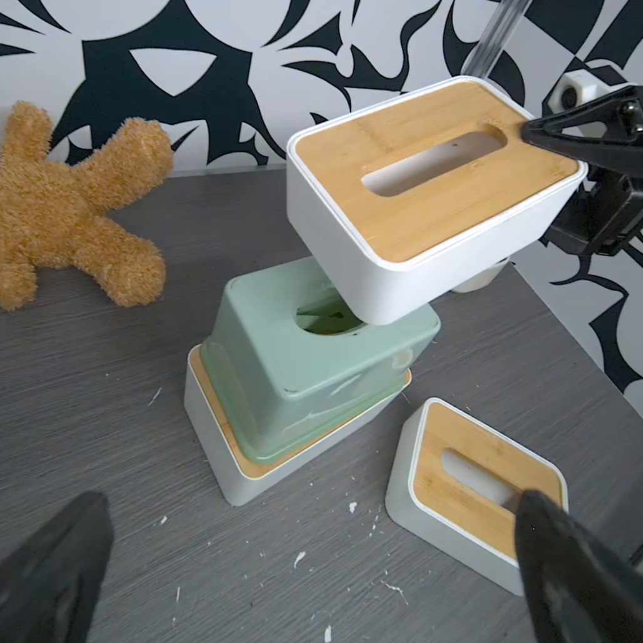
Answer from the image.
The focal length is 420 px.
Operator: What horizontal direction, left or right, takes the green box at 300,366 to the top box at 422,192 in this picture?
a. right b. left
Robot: a
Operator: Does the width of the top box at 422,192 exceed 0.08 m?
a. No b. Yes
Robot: b
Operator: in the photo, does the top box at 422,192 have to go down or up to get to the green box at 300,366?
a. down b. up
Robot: a
